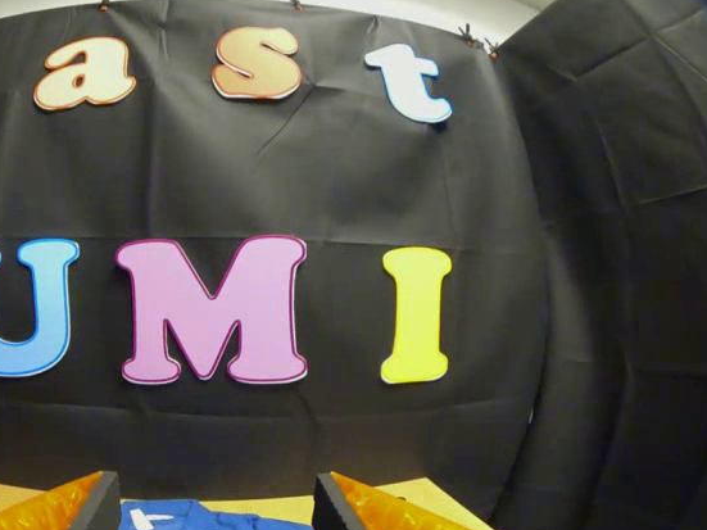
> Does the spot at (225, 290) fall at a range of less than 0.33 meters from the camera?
Nope.
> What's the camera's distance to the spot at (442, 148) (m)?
0.961
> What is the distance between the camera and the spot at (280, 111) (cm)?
82.4
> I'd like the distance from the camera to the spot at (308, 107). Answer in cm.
85.0
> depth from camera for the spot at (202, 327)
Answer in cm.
69.6
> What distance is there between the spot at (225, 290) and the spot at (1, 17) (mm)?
1021
